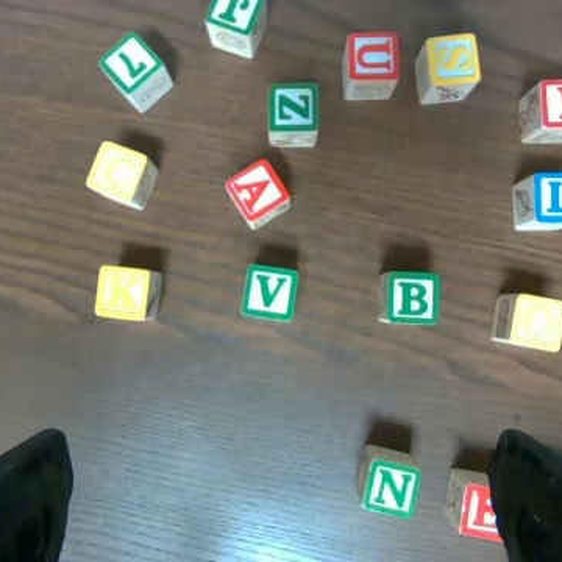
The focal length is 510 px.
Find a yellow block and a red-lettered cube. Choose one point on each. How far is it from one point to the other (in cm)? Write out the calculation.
Yellow block: at (453, 55), depth: about 30.2 cm
Red-lettered cube: at (259, 194), depth: about 30.0 cm
Difference across the image: about 14.3 cm
Depth difference = 30.2 - 30.0 = 0.2 cm
Straight-line distance = sqrt(difference across the image^2 + depth difference^2) = sqrt(14.3^2 + 0.2^2) = 14.3 cm
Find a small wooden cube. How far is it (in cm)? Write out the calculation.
Position in the image: (554, 106)
Opposite edges: (553, 79), (557, 142)
Span in the image = sqrt((557 - 553)^2 + (142 - 79)^2) = 63 px
Physical span: about 3.7 cm
Depth = focal length * physical span / span in the image = 510 * 3.7 / 63 = 30.0 cm
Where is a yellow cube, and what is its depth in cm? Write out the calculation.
Position in the image: (529, 317)
Opposite edges: (525, 345), (533, 295)
Span in the image = sqrt((533 - 525)^2 + (345 - 295)^2) = 51 px
Physical span: about 3.0 cm
Depth = focal length * physical span / span in the image = 510 * 3.0 / 51 = 30.0 cm
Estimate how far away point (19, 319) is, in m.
0.329
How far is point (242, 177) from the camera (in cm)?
30.0
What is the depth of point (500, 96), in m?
0.331
